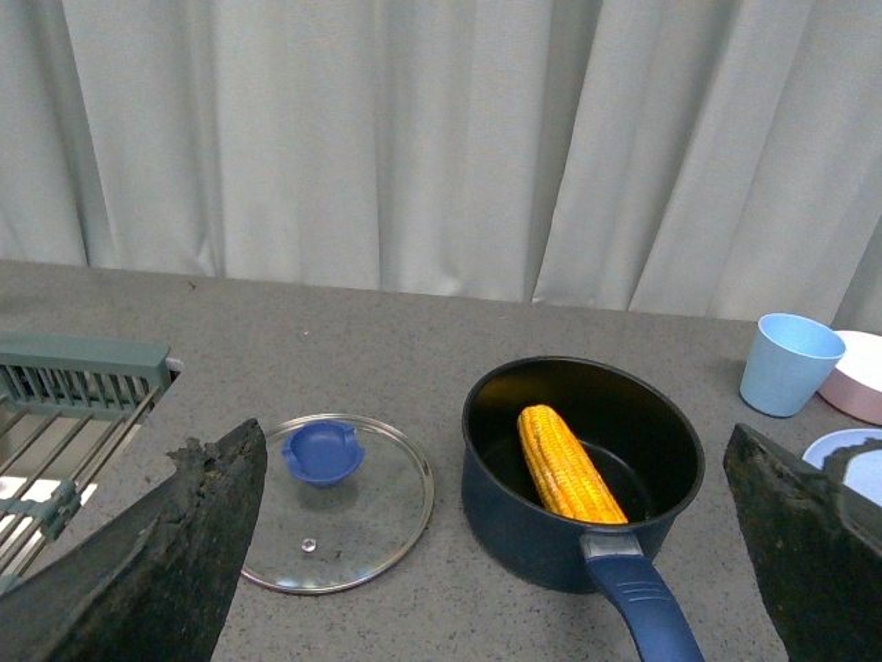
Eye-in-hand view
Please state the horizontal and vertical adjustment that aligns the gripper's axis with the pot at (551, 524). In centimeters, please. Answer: Shift 5.8 cm to the right and 19.7 cm down.
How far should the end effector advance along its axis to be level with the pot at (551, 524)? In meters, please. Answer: 0.154 m in the pointing direction.
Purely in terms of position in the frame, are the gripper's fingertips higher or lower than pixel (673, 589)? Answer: The gripper's fingertips are higher in the frame.
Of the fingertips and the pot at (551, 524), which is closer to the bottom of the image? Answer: The pot at (551, 524) is nearer the bottom of the image than the fingertips.
